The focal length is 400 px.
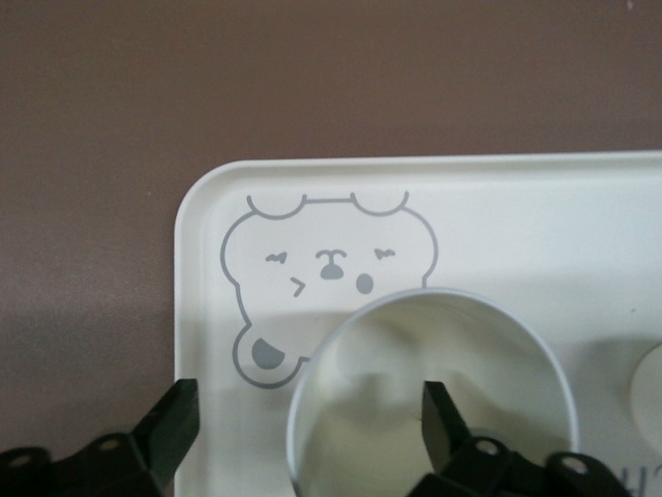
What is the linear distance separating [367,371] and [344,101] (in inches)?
5.25

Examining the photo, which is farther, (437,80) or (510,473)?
(437,80)

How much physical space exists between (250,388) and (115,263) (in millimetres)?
87

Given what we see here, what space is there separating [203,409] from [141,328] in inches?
1.86

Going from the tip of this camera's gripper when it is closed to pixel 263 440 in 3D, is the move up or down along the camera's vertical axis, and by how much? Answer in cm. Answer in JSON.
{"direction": "down", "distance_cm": 2.2}

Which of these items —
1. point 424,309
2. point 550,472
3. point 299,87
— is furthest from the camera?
point 299,87

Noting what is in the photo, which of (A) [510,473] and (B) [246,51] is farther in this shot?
(B) [246,51]

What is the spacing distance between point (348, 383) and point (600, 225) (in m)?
0.15

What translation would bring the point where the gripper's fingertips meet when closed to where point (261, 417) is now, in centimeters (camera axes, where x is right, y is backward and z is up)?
(-2.3, -1.6, -1.2)

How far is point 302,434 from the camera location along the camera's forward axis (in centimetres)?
16.0

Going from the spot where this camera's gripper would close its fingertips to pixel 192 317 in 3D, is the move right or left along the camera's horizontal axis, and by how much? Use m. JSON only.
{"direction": "left", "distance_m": 0.054}

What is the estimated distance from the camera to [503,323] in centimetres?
16.4

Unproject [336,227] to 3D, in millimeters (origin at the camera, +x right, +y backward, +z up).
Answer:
(1, -193, 12)

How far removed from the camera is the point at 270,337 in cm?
18.5

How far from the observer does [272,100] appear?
0.20 meters

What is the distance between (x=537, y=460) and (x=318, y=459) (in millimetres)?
85

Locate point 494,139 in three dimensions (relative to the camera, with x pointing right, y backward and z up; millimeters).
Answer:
(83, -205, 58)

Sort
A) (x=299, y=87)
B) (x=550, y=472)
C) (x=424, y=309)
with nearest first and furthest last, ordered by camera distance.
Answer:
(x=550, y=472)
(x=424, y=309)
(x=299, y=87)

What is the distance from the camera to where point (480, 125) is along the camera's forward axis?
0.21m

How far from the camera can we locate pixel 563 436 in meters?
0.15

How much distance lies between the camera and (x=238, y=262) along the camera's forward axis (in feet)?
0.62

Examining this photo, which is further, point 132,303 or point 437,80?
point 437,80

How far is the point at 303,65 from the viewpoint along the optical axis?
0.676ft

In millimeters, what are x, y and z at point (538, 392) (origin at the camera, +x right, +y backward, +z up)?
(82, -159, -56)

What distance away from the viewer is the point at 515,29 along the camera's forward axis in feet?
0.70

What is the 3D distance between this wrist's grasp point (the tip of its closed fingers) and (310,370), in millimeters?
14

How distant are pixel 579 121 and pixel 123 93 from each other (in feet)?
0.77
